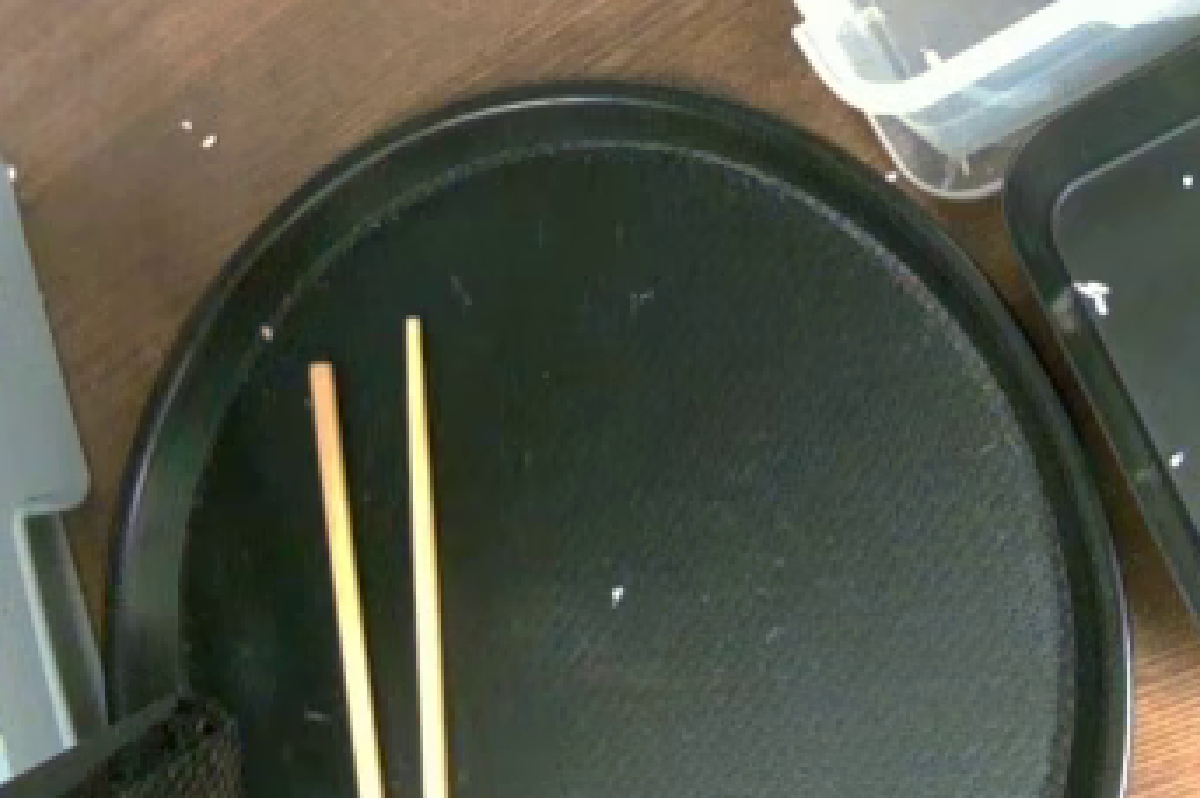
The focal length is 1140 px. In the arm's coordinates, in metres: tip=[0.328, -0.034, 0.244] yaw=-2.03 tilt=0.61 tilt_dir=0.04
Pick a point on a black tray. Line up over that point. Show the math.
Black tray: at (792, 642)
Where the gripper would land: (1043, 543)
Error right in the image ≈ -0.076 m
Error up in the image ≈ -0.033 m
Image right, in the arm's axes = (cos(yaw), sin(yaw)) = (cos(-2.03), sin(-2.03)) = (-0.443, -0.896)
Image up, in the arm's axes = (-sin(yaw), cos(yaw)) = (0.896, -0.443)
Move = error right * image right + error up * image up = -0.076 * (-0.443, -0.896) + (-0.033) * (0.896, -0.443) = (0.004, 0.083) m
Goal = tip + move = (0.328, -0.034) + (0.004, 0.083) = (0.332, 0.049) m
Length of the move = sqrt(0.004^2 + 0.083^2) = 0.083 m
Lined up before moving (within 0.02 m)? 0.083 >= 0.02, so no
